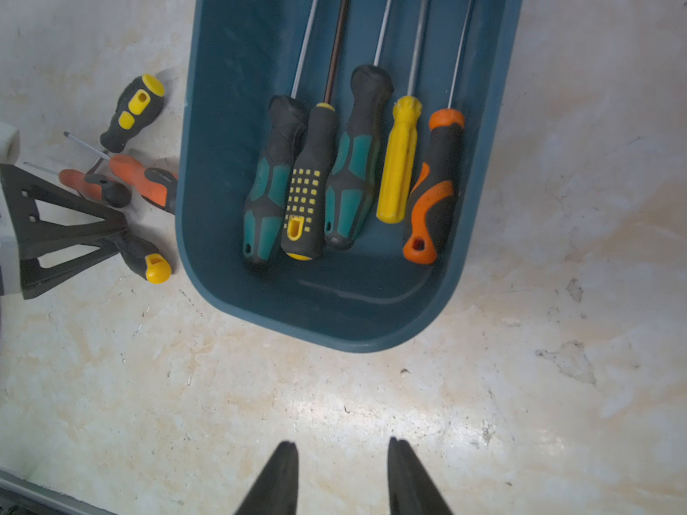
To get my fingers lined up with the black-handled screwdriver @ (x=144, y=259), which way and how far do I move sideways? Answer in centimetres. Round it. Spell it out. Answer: Eighteen centimetres to the left
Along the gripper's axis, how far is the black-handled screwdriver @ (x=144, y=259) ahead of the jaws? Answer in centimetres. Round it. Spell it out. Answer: Eighteen centimetres
